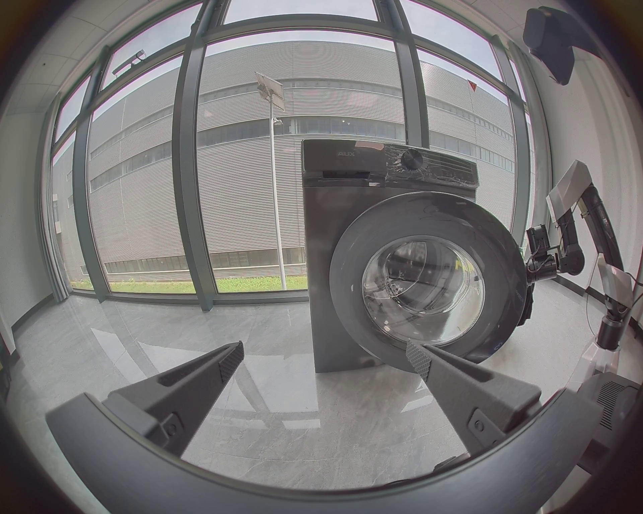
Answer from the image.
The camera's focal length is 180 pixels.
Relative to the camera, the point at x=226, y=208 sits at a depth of 1024mm.
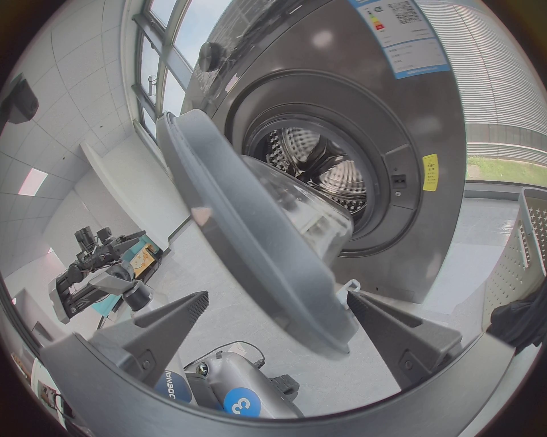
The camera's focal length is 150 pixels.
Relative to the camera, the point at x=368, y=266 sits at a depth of 350mm.
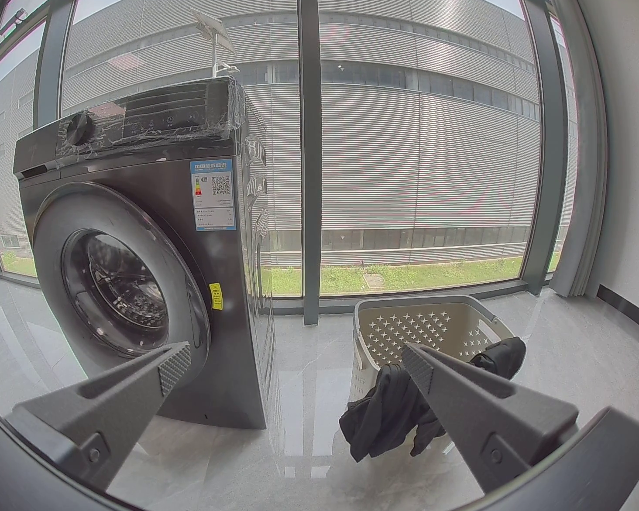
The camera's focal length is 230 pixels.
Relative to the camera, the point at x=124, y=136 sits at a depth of 244mm.
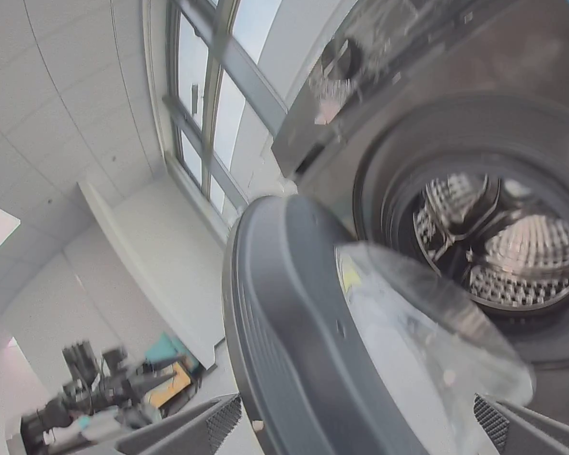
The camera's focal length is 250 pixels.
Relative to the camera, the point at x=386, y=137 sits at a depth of 304mm.
